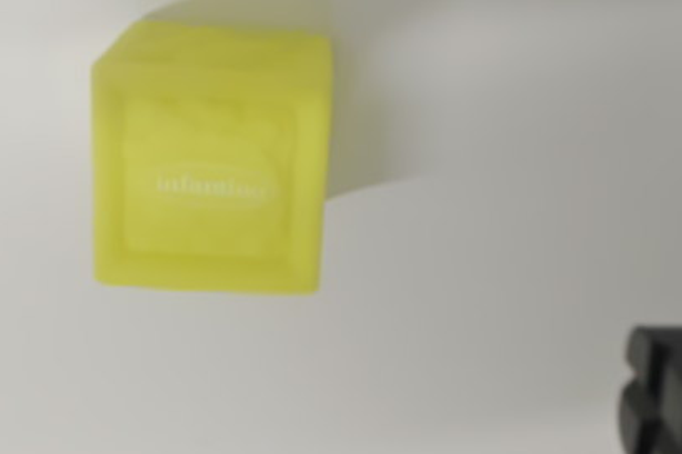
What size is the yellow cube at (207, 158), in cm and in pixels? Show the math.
True size ≈ 7.0 cm
Edge pixels: (202, 288), (214, 27)
Size in pixels = √((214 − 202)² + (288 − 27)²) = 261 px
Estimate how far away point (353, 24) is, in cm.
23.7
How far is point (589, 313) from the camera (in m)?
0.26
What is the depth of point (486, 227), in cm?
25.5
